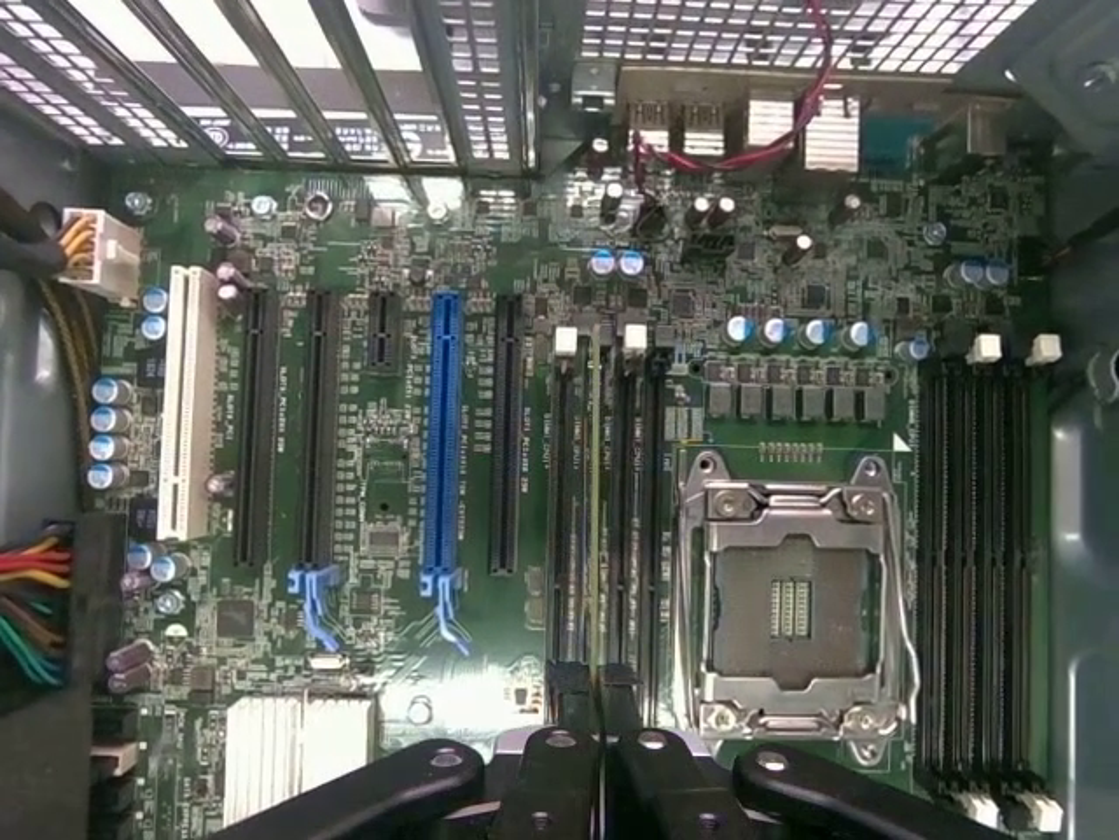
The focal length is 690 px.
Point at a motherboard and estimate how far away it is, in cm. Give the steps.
Position in the image: (696, 433)
Edges: (99, 504), (1043, 491)
Apparent span = √((1043 - 99)² + (504 - 491)²) = 944 px
True span ≈ 31.4 cm
Depth = focal length · true span / apparent span = 690 · 31.4 / 944 = 23.0 cm
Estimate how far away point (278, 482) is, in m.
0.225
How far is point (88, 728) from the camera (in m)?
0.198
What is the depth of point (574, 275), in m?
0.231
